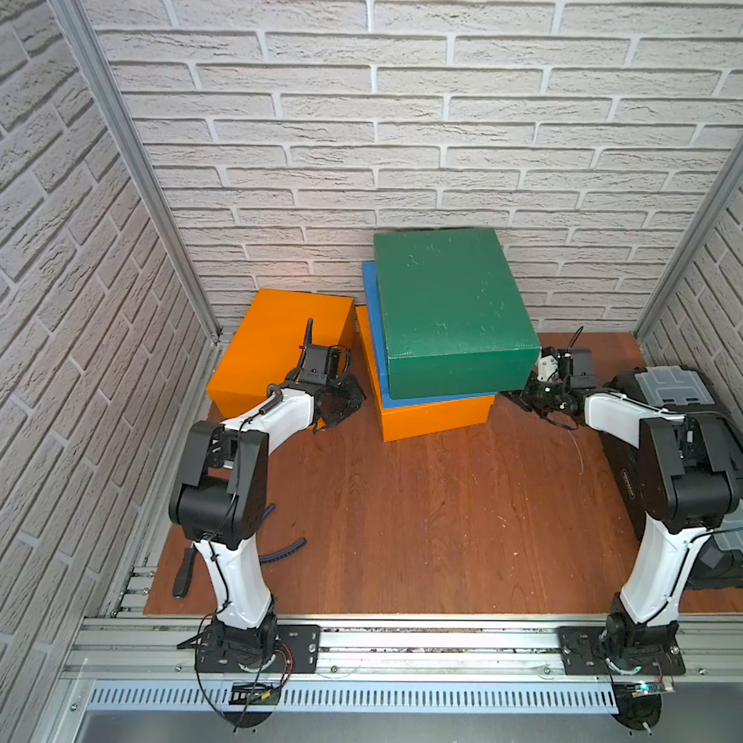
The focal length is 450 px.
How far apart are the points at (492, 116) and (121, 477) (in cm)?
99.7
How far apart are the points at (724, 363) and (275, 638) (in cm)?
101.0
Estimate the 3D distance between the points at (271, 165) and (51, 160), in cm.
37.0
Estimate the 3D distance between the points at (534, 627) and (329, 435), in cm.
56.0
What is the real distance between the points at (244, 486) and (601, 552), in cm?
69.8
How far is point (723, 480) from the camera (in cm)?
54.2
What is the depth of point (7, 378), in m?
0.613
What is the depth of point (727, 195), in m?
0.925
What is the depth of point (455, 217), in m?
1.015
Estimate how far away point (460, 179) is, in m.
0.944
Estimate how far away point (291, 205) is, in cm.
99.0
